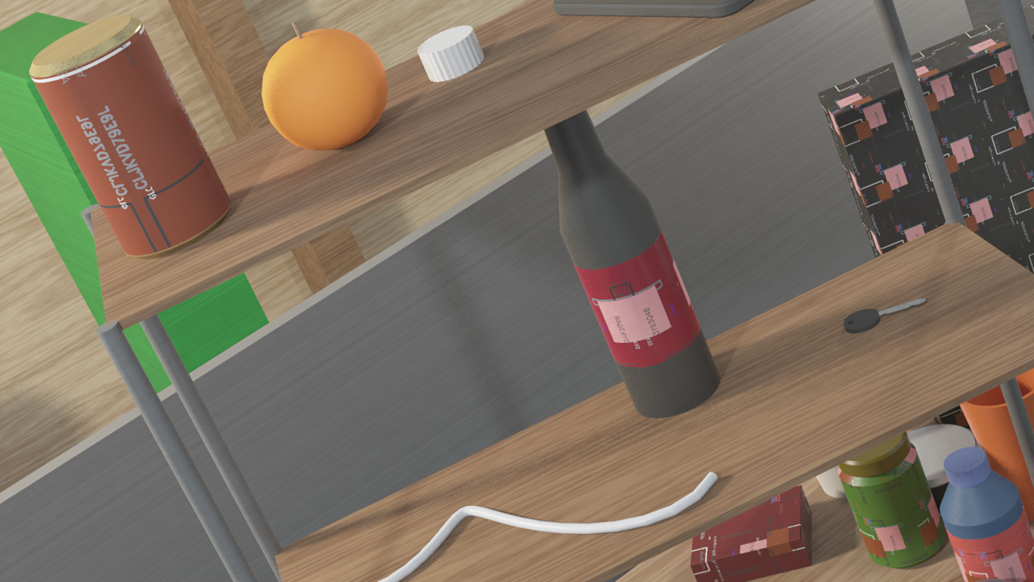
what is distance between the jar at (893, 504) and the cap at (450, 53)
Measure in metres. Answer in a sentence.
Answer:
The 3D distance between the jar at (893, 504) and the cap at (450, 53) comes to 0.54 meters.
Tell me how far it is between the bottle at (986, 520) and the surface at (611, 243). Measure in metres. Answer in a sentence.
Answer:
A straight line from the bottle at (986, 520) to the surface at (611, 243) would be 0.36 meters long.
Where along the depth axis is the cap at (450, 53), counting from the camera (metres)? Answer in a sentence.
Answer:
The distance from the camera to the cap at (450, 53) is 1.16 meters.
Next: depth of the surface at (744, 261) minus depth of the jar at (893, 504). Measure in metres. Answer in a sentence.
Answer:
Measured from the camera, the surface at (744, 261) sits behind the jar at (893, 504) by 0.54 meters.
Along the viewing direction, how far away is the bottle at (986, 520) (metres)? Answer in a sentence.
Answer:
From the viewpoint of this photo, the bottle at (986, 520) is 1.37 meters away.
Work out how far the surface at (650, 379) is from the camera's viewpoint. Measure in metres. Answer in a sentence.
Answer:
Measured from the camera, the surface at (650, 379) is 1.27 meters away.
